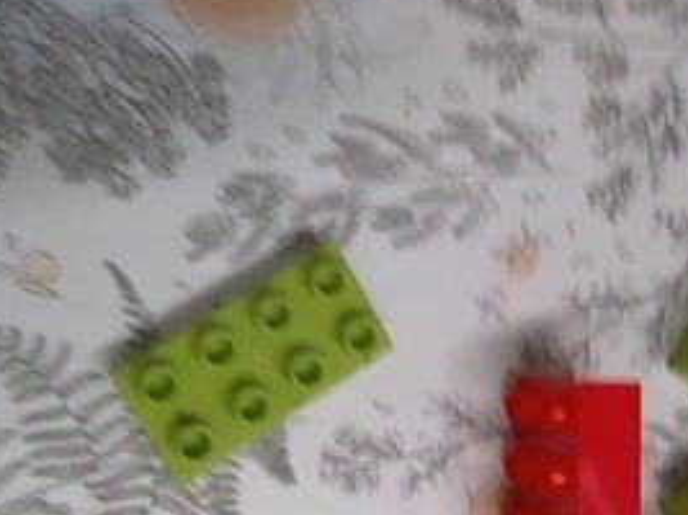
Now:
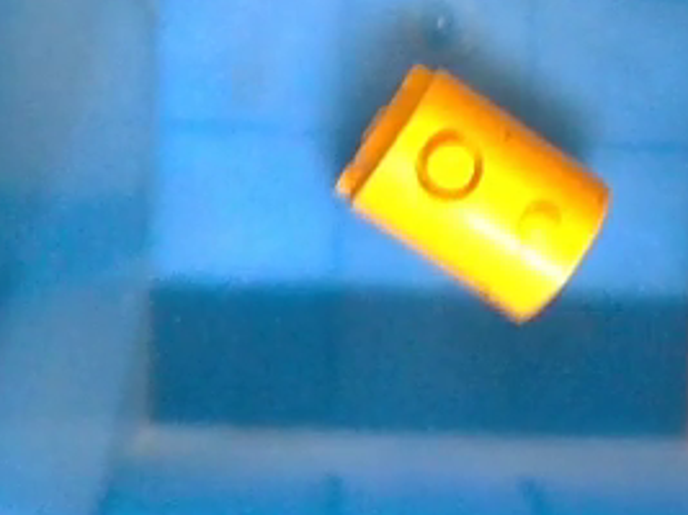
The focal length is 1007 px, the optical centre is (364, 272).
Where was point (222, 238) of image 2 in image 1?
out of view
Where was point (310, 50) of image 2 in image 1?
out of view
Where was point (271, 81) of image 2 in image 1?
out of view
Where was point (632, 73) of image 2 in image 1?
out of view
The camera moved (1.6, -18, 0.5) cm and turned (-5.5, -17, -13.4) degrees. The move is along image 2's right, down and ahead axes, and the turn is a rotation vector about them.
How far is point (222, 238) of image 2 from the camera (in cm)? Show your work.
In image 1: out of view, so can't triangulate
Depth by eye ≈ 22.5 cm
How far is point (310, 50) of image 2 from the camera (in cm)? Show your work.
In image 1: out of view, so can't triangulate
Depth by eye ≈ 22.3 cm
